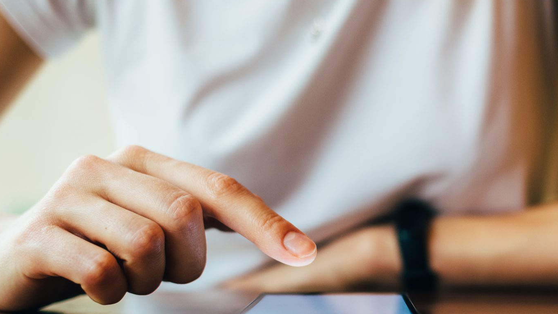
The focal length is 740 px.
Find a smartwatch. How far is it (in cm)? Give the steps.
Position in the image: (415, 245)
Opposite edges: (412, 200), (419, 290)
Size in pixels = √((419 − 412)² + (290 − 200)²) = 90 px
Real size ≈ 5.0 cm
Distance = focal length × real size ÷ size in pixels = 740 × 5.0 ÷ 90 = 41.1 cm
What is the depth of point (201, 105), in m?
0.479
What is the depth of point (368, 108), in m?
0.476
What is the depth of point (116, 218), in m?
0.280
